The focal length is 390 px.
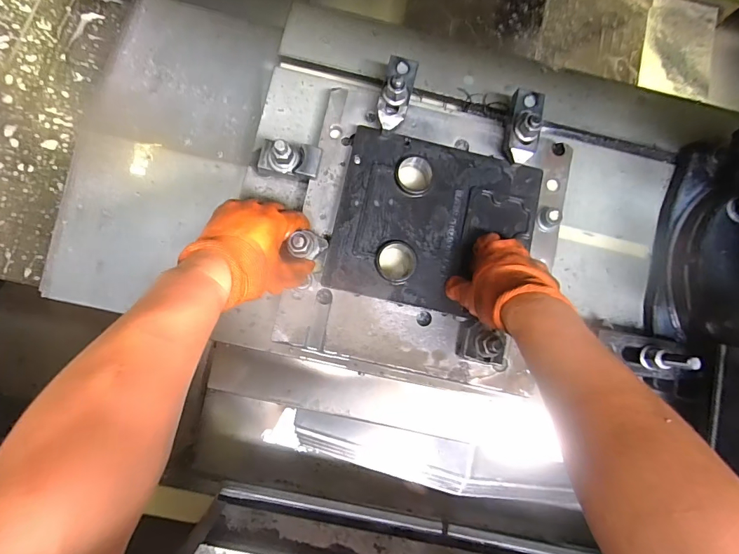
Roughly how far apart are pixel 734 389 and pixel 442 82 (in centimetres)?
51.6

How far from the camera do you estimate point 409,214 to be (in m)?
0.503

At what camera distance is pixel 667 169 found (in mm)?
581

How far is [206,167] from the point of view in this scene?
1.943ft

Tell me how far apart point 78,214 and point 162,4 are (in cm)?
36.3

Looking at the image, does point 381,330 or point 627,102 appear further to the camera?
point 627,102

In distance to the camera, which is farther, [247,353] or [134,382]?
[247,353]

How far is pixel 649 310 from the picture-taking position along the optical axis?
1.842 feet

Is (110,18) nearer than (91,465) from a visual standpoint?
No

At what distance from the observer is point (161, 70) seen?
0.609 meters

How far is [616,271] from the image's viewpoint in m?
0.558

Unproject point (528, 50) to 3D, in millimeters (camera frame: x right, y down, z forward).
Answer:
(367, -524, 908)

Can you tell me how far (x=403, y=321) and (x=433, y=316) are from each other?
0.129 ft

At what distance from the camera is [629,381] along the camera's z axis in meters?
0.267

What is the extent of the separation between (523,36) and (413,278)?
0.774 m

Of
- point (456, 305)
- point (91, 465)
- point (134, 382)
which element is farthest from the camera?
point (456, 305)

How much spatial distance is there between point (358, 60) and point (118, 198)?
0.411 meters

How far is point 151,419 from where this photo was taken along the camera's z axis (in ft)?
0.874

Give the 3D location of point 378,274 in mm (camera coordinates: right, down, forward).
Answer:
(12, -3, 487)

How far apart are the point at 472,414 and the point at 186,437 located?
2.213ft

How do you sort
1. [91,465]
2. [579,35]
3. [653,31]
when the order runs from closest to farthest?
[91,465]
[579,35]
[653,31]

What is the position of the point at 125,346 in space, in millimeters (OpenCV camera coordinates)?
(-179, 51, 290)

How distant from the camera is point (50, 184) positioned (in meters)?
0.597
